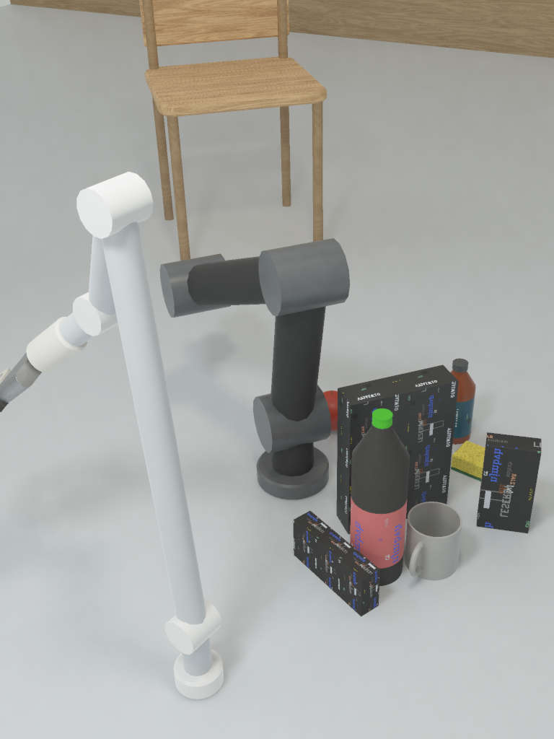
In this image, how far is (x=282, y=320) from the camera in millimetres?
1402

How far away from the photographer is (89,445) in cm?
177.6

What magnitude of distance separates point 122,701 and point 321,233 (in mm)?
1526

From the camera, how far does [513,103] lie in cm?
372.2

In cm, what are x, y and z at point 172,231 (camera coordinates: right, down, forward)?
(-31.8, -42.1, 268.2)

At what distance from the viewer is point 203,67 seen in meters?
2.51

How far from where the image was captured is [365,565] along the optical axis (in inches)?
53.54

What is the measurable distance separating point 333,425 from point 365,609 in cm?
46.6

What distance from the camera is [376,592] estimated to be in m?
1.38

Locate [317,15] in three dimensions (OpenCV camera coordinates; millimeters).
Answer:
(228, -1981, 4927)

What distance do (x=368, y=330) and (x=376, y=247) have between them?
48.2 centimetres

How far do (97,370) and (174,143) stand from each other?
0.64m

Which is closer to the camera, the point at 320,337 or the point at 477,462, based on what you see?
the point at 320,337

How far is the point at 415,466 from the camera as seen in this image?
1.51 meters

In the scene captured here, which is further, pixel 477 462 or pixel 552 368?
pixel 552 368

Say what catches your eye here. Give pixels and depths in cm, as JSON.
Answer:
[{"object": "bottle", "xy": [380, 496], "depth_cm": 133.1}, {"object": "box", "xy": [508, 482], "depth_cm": 147.6}]

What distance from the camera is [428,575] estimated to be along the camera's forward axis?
1434 mm

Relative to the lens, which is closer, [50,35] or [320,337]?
[320,337]
